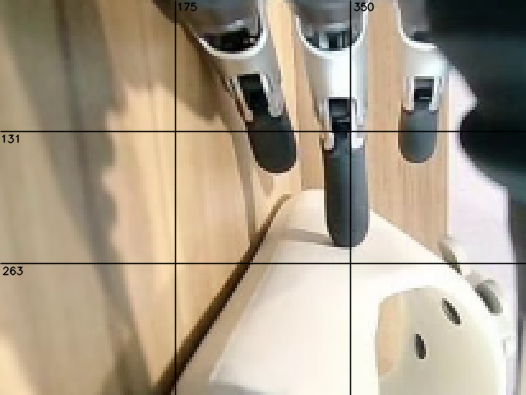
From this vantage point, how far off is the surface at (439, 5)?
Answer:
63 millimeters.
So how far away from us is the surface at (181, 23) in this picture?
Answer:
108 millimeters.
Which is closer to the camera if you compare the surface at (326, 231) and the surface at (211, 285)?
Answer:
The surface at (211, 285).
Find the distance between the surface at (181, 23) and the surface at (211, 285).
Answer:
58 millimeters.
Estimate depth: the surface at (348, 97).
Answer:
129 millimeters.
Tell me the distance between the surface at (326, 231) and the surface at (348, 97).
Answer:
43 millimeters.
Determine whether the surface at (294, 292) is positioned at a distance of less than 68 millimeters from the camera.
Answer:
No.
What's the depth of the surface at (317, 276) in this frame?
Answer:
123 millimeters.
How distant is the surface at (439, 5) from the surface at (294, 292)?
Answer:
71 millimeters.
